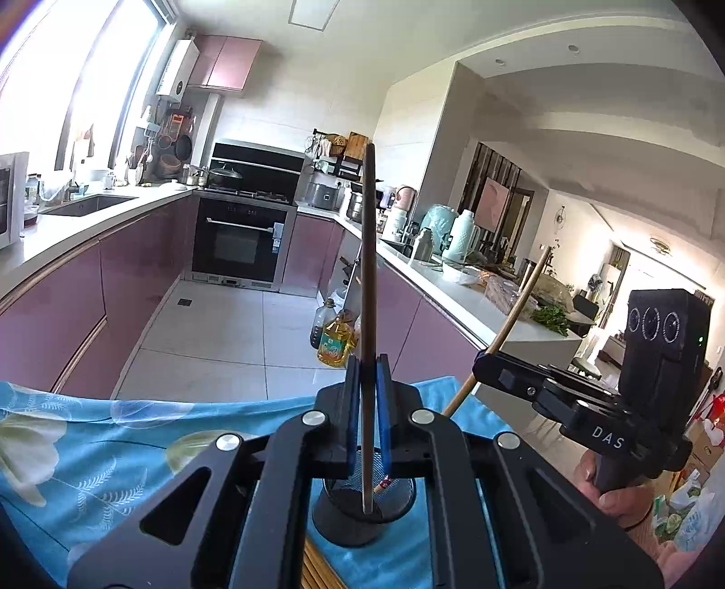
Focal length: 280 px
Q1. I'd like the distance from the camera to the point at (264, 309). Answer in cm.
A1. 213.1 centimetres or so.

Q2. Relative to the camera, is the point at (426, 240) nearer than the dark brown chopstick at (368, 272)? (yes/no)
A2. No

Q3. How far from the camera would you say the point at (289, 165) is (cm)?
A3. Approximately 239.8 centimetres.

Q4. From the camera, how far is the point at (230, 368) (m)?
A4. Depth: 1.416 metres.

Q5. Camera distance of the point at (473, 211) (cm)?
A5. The camera is 351.9 centimetres from the point at (473, 211).

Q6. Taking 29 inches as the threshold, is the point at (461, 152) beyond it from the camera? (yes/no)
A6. Yes

